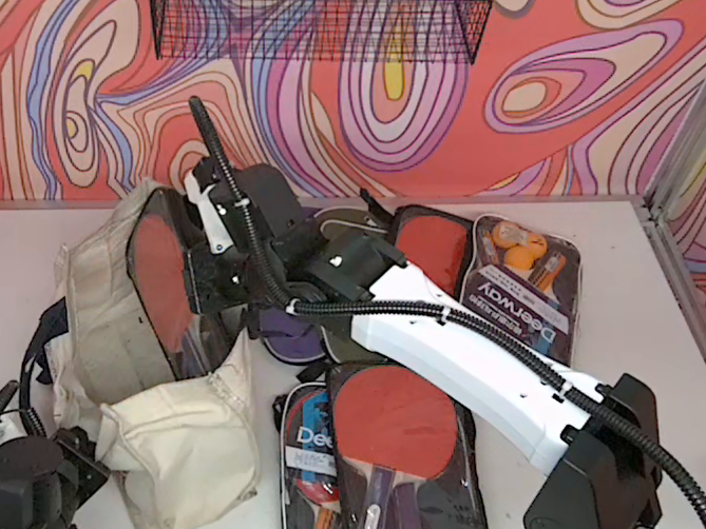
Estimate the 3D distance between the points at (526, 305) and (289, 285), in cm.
55.5
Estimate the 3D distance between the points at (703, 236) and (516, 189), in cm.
27.9
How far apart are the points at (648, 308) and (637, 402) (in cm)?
66.5
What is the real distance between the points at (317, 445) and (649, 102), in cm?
71.1
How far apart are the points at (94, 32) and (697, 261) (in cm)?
96.5
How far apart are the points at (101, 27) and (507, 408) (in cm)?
76.3
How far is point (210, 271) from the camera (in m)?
0.743
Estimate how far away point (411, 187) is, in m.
1.260
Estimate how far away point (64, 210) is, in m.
1.239
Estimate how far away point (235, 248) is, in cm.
65.3
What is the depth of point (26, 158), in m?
1.198
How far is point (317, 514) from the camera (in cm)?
89.1
